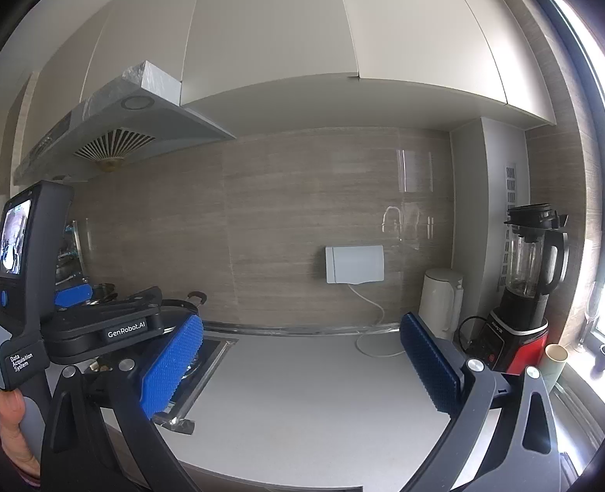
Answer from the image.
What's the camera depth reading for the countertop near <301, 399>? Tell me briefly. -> About 0.527 meters from the camera.
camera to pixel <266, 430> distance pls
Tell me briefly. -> Around 0.422 meters.
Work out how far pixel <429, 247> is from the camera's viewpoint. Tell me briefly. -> Approximately 0.749 meters.
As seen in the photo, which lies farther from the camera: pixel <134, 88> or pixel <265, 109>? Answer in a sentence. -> That's pixel <265, 109>.
